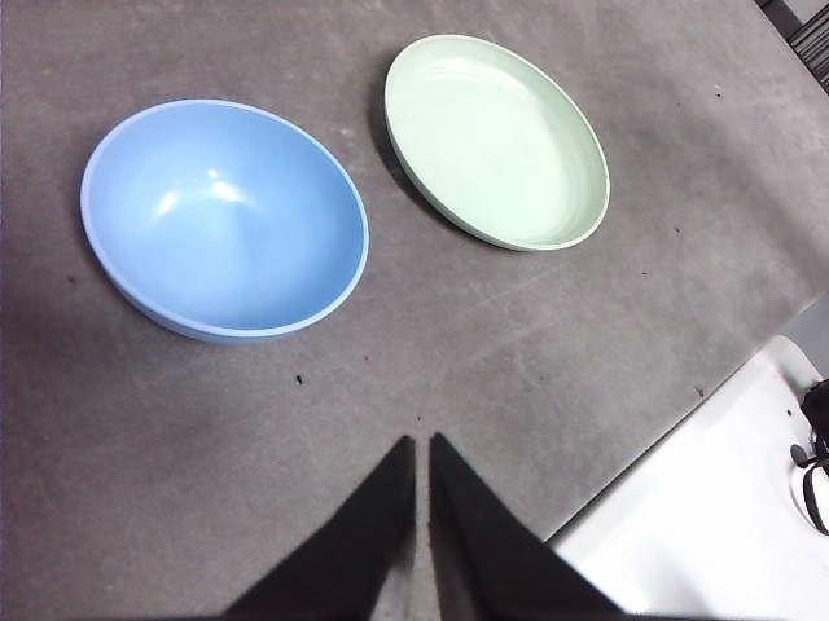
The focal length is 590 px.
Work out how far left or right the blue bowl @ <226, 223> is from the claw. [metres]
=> Around 0.115 metres to the left.
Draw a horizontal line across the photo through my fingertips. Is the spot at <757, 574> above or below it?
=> The spot at <757, 574> appears below the fingertips in the photo.
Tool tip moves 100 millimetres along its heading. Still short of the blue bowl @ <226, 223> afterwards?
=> Yep
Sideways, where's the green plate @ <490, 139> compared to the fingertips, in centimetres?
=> Roughly 5.3 centimetres to the right for the green plate @ <490, 139>.
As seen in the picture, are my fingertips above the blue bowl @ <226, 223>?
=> Nope.
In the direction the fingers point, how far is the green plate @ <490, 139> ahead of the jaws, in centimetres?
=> Estimated 39.7 centimetres.
